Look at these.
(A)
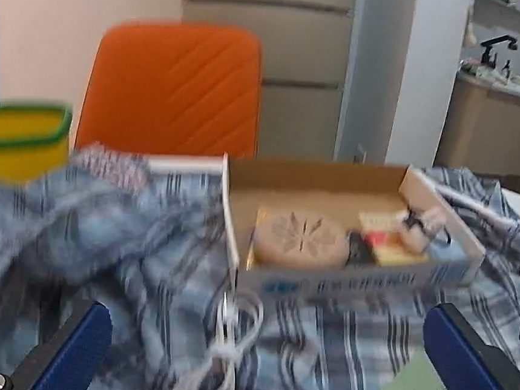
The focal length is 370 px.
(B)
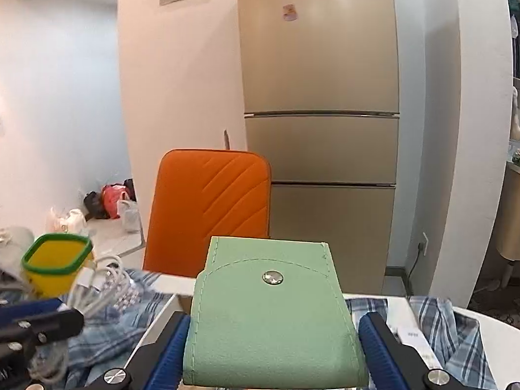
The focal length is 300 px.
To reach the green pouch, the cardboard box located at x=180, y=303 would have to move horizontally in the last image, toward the right.
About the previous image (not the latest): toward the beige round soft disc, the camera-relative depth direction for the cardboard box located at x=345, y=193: closer
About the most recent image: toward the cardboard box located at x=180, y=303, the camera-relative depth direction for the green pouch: farther
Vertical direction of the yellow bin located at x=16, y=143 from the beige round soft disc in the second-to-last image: up
